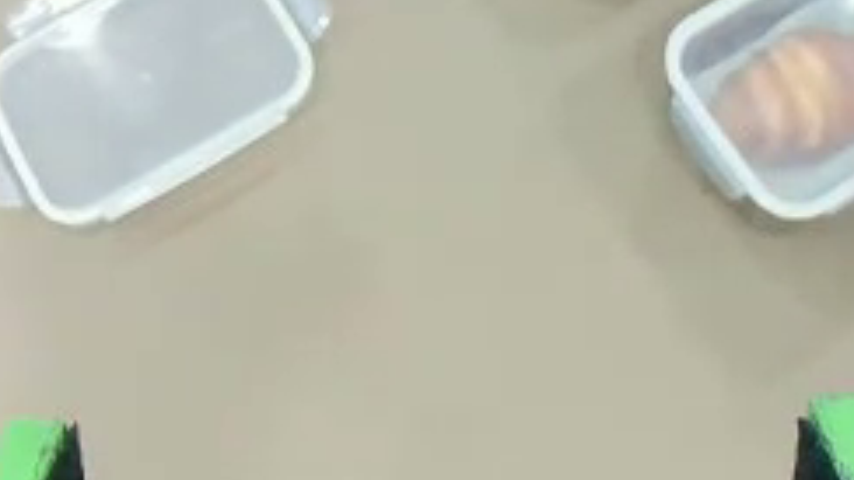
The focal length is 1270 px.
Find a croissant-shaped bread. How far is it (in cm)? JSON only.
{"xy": [813, 89], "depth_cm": 74.0}
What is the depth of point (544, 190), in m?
0.726
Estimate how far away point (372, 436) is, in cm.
67.2
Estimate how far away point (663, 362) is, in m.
0.686
